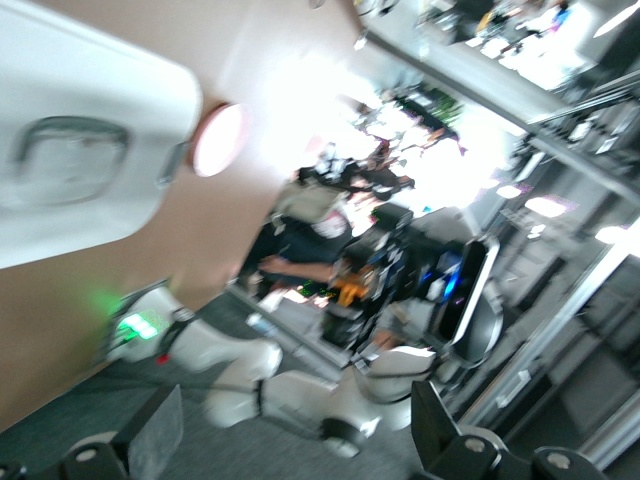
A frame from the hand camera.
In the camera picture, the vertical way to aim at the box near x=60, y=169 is up.
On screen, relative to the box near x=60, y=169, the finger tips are lower.
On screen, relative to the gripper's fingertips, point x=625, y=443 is lower.
